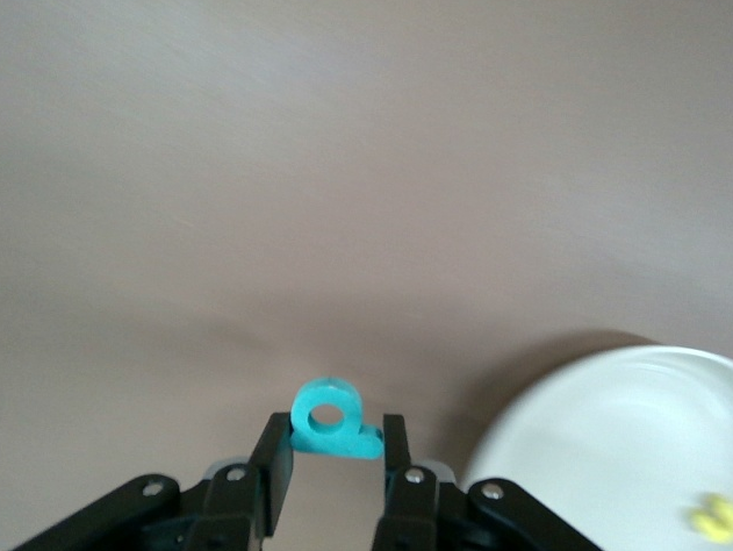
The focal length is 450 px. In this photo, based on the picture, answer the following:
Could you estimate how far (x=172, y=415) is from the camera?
24.0 cm

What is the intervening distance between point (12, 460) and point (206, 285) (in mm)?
142

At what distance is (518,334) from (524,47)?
149 millimetres

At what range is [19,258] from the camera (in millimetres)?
222

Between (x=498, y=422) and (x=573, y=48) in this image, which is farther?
(x=498, y=422)

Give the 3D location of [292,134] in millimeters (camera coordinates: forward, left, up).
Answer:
(222, 37, 70)

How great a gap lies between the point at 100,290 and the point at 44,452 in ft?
0.314

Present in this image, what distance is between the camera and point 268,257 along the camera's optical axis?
231 millimetres

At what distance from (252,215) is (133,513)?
15.1 cm

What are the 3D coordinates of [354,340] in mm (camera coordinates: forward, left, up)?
(241, 6, -35)

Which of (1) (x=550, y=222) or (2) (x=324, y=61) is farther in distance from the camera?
(1) (x=550, y=222)

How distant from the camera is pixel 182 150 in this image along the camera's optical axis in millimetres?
220

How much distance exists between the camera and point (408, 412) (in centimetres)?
25.0

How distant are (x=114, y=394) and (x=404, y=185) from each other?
0.188 m

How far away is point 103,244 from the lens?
0.734 feet

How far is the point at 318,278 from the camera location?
235 millimetres

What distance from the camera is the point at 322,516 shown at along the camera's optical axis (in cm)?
25.7

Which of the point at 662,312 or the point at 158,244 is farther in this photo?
the point at 662,312

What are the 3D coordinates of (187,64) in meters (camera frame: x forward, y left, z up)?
(0.214, 0.085, 0.101)

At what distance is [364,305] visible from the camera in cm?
23.9

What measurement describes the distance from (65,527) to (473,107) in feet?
0.738
